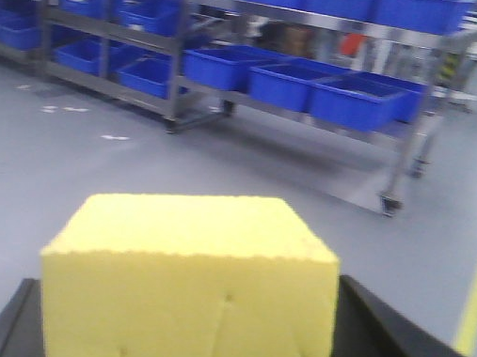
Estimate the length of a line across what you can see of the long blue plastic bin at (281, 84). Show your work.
Actual size ≈ 34.1 cm
Opposite edges: (250, 77), (311, 92)
Size in pixels = √((311 - 250)² + (92 - 77)²) = 63 px
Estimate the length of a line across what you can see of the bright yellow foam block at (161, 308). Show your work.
Actual size ≈ 5.3 cm
Opposite edges: (43, 308), (335, 308)
Size in pixels = 335 - 43 = 292 px
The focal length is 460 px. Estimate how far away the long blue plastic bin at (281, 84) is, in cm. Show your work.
Depth = focal length · actual size / size in pixels = 460 · 34.1 / 63 = 249.0 cm
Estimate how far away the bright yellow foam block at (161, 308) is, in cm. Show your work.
Depth = focal length · actual size / size in pixels = 460 · 5.3 / 292 = 8.3 cm
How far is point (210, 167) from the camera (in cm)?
254.8
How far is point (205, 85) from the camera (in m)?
2.709
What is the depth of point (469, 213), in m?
2.375
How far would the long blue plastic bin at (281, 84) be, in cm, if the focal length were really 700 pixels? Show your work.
Depth = focal length · actual size / size in pixels = 700 · 34.1 / 63 = 378.9 cm
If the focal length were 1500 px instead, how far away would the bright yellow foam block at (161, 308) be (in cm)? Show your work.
Depth = focal length · actual size / size in pixels = 1500 · 5.3 / 292 = 27.2 cm
